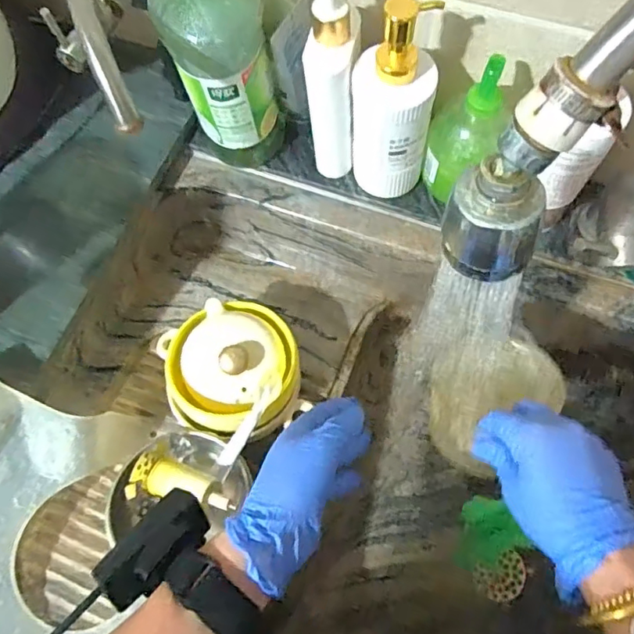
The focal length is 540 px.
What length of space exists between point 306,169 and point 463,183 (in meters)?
0.367

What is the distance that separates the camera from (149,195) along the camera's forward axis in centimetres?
60.0

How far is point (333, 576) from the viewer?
24.99 inches

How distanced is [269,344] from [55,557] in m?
0.274

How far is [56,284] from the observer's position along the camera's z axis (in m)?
0.561

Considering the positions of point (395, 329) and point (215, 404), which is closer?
point (215, 404)

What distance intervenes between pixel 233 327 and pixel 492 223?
355mm

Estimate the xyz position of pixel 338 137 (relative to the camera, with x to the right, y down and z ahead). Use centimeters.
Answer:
(2.2, -18.0, 53.5)

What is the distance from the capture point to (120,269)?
60.2cm

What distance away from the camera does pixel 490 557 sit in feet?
2.165

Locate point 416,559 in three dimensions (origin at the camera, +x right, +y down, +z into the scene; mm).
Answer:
(119, 287, 663)

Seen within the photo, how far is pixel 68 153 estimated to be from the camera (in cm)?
61.8

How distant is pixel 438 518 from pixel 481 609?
0.344 feet

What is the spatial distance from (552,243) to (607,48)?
38.2cm

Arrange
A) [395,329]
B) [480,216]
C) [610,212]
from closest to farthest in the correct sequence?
[480,216]
[610,212]
[395,329]

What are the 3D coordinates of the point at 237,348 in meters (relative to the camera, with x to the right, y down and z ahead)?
(-0.077, 0.029, 0.534)

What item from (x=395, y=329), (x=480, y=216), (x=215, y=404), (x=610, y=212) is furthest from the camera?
(x=395, y=329)

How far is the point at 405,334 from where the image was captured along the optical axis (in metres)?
0.683

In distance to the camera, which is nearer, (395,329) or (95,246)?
(95,246)

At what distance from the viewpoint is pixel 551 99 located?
21.0 cm

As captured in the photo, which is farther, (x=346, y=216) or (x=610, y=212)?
(x=346, y=216)

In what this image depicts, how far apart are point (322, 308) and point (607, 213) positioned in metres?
0.320

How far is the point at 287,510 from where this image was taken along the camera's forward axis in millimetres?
342
